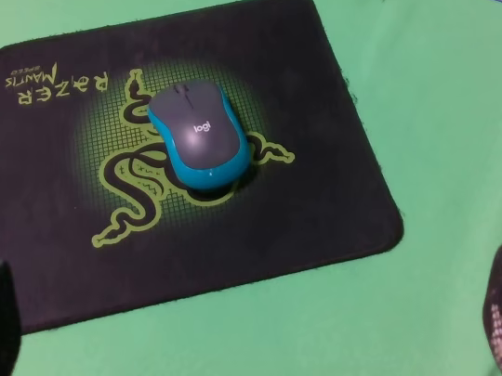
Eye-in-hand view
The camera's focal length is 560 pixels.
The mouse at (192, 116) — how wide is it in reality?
It's about 5.1 centimetres across.

